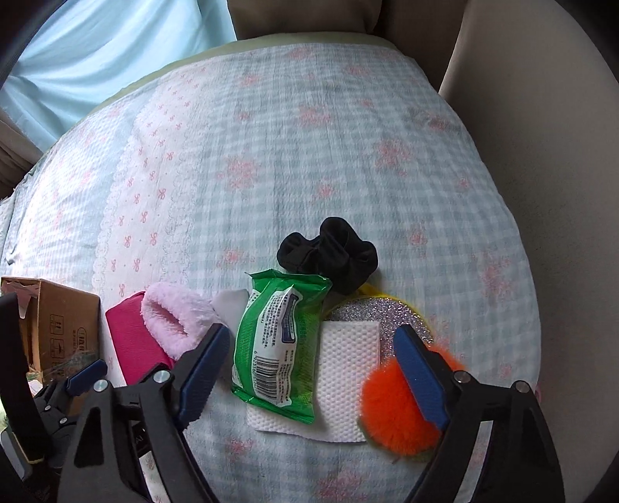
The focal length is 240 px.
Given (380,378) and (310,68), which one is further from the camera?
(310,68)

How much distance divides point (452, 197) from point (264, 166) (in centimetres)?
20.7

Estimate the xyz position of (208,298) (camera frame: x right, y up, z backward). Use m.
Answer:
(-0.095, -0.031, -0.204)

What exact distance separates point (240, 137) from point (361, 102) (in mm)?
166

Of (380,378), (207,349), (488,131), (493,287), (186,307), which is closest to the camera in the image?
(207,349)

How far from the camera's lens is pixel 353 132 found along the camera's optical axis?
0.244 m

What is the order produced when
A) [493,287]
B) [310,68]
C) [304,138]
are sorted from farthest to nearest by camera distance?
1. [310,68]
2. [304,138]
3. [493,287]

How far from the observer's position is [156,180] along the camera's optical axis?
249mm

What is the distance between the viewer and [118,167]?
267 millimetres

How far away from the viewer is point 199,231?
0.737 ft

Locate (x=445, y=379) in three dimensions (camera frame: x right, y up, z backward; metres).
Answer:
(0.051, -0.043, -0.072)

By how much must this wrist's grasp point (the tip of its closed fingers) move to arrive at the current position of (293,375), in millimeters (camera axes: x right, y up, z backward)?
(-13, -37, -17)

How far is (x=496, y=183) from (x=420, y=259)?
14.90 inches

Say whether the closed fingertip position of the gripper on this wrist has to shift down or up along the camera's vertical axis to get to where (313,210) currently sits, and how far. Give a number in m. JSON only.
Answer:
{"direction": "up", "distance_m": 0.088}

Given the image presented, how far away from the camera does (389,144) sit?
0.780ft

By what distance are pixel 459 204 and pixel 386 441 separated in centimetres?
22.9

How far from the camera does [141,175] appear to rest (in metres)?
0.256

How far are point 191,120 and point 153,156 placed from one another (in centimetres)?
7.9

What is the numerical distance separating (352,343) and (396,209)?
5.22 inches

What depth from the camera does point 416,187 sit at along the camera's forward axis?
0.221 meters

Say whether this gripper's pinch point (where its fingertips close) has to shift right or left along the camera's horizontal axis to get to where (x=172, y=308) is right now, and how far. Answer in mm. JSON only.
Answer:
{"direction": "left", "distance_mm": 103}

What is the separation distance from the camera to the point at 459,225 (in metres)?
0.206

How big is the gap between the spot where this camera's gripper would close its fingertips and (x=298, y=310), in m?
0.027

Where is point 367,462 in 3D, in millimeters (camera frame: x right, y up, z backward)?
(50, -176, -152)

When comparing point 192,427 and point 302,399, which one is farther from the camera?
point 192,427

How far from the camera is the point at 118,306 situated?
168 mm
